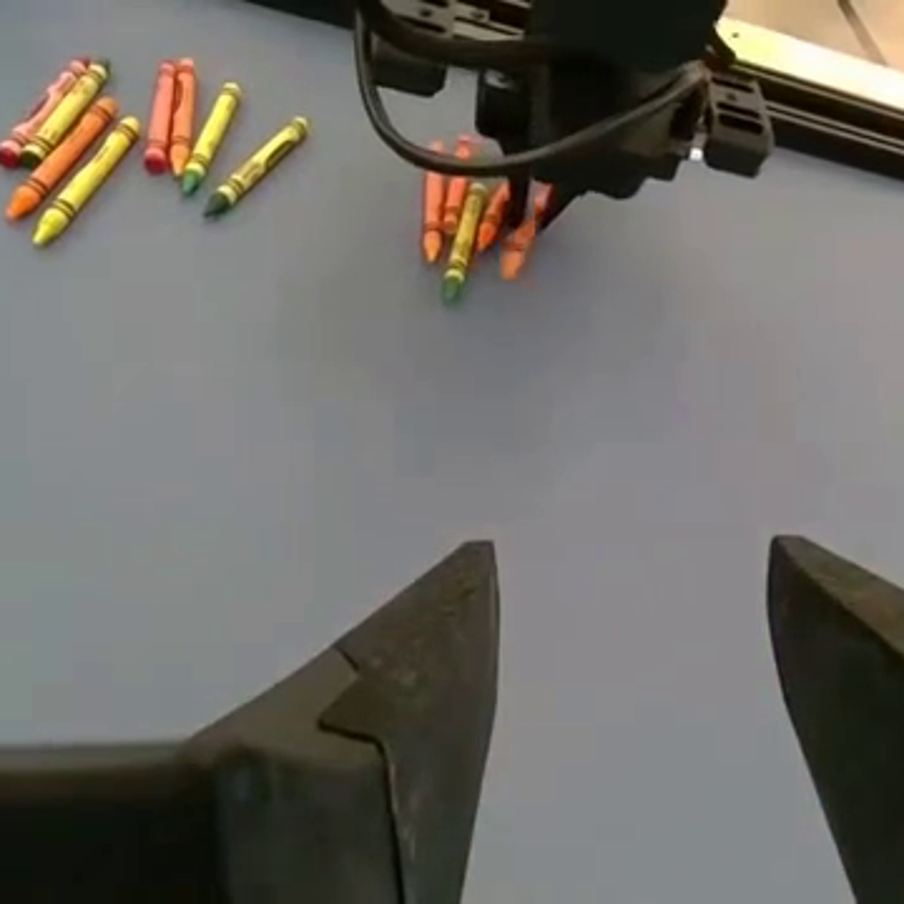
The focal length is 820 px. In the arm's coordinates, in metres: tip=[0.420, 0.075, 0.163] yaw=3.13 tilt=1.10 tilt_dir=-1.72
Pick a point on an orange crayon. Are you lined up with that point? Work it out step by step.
Orange crayon: at (43, 179)
Where the gripper would land if lowered straight down: (434, 879)
Error right in the picture ≈ -0.194 m
Error up in the picture ≈ 0.247 m
Picture right, in the arm's axes = (cos(yaw), sin(yaw)) = (cos(3.13), sin(3.13)) = (-1.000, 0.012)
Picture up, in the arm's axes = (-sin(yaw), cos(yaw)) = (-0.012, -1.000)
Move = error right × picture right + error up × picture up = -0.194 × (-1.000, 0.012) + 0.247 × (-0.012, -1.000) = (0.191, -0.249) m
New position = tip + move = (0.420, 0.075) + (0.191, -0.249) = (0.611, -0.174) m
Length of the move = √(0.191² + (-0.249)²) = 0.314 m
Lined up (within 0.02 m)? 0.314 ≥ 0.02, so no
